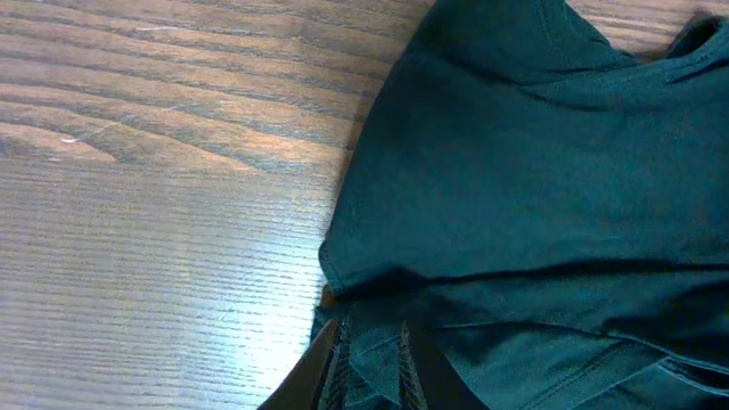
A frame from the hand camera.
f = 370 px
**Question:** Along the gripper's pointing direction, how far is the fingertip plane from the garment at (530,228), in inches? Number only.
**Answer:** 3.9

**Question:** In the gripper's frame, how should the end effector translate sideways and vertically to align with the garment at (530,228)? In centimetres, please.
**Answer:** 8.7 to the right / 2.4 down

